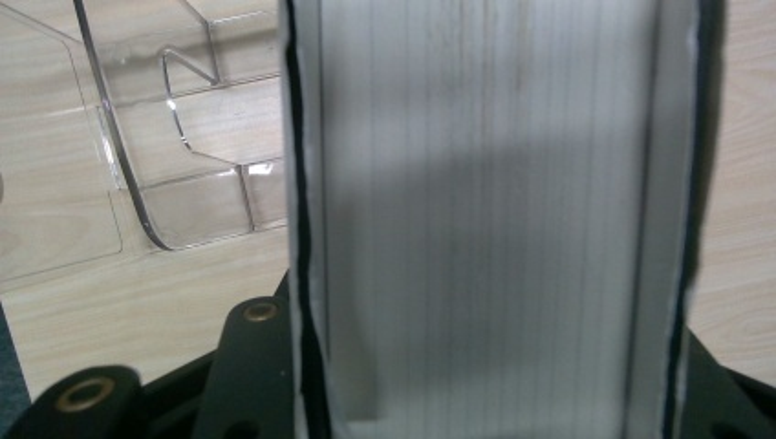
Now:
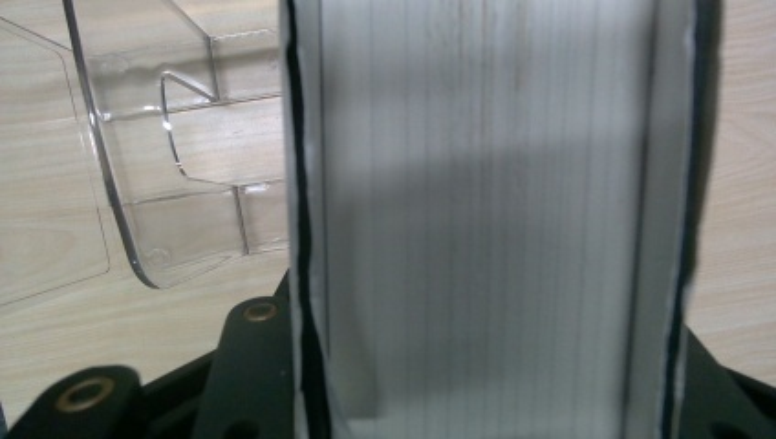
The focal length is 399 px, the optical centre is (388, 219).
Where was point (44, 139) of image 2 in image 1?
[55, 129]
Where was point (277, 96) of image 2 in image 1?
[276, 76]
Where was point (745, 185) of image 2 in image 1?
[742, 143]
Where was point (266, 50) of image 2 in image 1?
[263, 31]
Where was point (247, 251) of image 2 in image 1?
[253, 228]
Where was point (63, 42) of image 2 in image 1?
[70, 33]
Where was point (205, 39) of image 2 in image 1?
[204, 24]
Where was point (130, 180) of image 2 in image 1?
[139, 164]
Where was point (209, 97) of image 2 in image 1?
[210, 80]
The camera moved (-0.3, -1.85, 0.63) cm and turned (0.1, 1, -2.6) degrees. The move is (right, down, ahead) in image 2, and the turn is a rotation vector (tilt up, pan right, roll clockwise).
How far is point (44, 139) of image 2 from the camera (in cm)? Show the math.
Match in image 1: (55, 129)
Lens distortion: small
With the camera's turn undone = (55, 129) rotated by (-0.1, -1, 2.6) degrees = (48, 113)
Disparity in y = 113 − 139 = -26 px
Pixels from centre = 113 − 219 = -106 px
Depth = (focal length × move down − pixels from centre × move ahead) ÷ disparity = (399 × (-1.85) − (-106) × 0.63) ÷ (-26) = (-738.15 − (-66.78)) ÷ (-26) = -671.37 ÷ (-26) = 25.8 cm
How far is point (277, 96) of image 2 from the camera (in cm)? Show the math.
Match in image 1: (276, 76)
Lens distortion: small
With the camera's turn undone = (276, 76) rotated by (-0.1, -1, 2.6) degrees = (275, 71)
Disparity in y = 71 − 96 = -25 px
Pixels from centre = 71 − 219 = -148 px
Depth = (focal length × move down − pixels from centre × move ahead) ÷ disparity = (399 × (-1.85) − (-148) × 0.63) ÷ (-25) = (-738.15 − (-93.24)) ÷ (-25) = -644.91 ÷ (-25) = 25.8 cm
